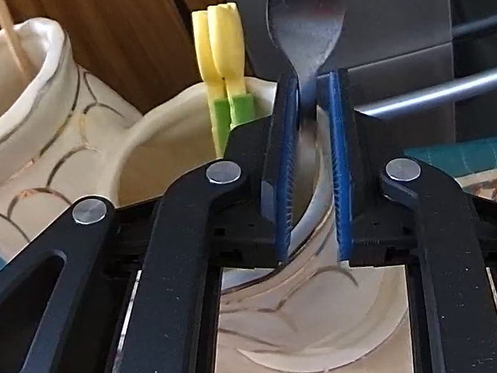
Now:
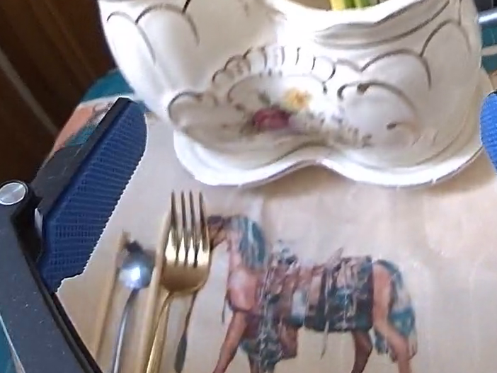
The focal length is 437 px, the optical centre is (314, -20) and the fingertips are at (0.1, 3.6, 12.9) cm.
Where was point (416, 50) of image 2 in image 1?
[271, 307]
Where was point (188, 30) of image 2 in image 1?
[17, 232]
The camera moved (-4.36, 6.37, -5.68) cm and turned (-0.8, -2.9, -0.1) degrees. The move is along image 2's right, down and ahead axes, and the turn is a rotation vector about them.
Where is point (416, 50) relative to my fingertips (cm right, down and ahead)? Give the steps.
Same point in image 1: (271, 307)
Lens distortion: too large to triangulate
Depth by eye ≈ 15.4 cm
Right of the camera ≈ 3.7 cm
Down from the camera ≈ 2.6 cm
Offset = (right, down, depth) − fingertips = (3.7, 2.6, 15.4) − (0.1, 3.6, 12.9) = (3.6, -1.0, 2.5) cm
Is that point where the fingertips would close? no
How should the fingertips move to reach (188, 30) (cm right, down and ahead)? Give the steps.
Same point in image 1: (17, 232)
Lens distortion: too large to triangulate
Depth by eye ≈ 16.4 cm
Right of the camera ≈ -4.9 cm
Down from the camera ≈ 1.9 cm
Offset = (right, down, depth) − fingertips = (-4.9, 1.9, 16.4) − (0.1, 3.6, 12.9) = (-5.0, -1.7, 3.5) cm
Is that point where the fingertips would close? no
